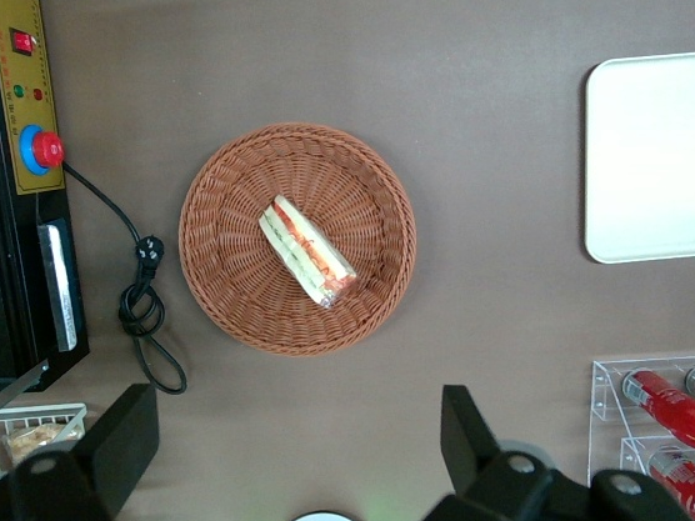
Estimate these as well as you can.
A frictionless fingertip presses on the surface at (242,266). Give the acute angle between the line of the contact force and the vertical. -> about 1 degree
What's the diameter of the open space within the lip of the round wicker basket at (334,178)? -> about 274 mm
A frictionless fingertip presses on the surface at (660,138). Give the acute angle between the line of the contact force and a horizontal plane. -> about 90 degrees
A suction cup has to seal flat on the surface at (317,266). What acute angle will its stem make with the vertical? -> about 40 degrees
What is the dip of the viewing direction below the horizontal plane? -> about 77 degrees
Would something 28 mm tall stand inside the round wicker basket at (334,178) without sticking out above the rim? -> yes
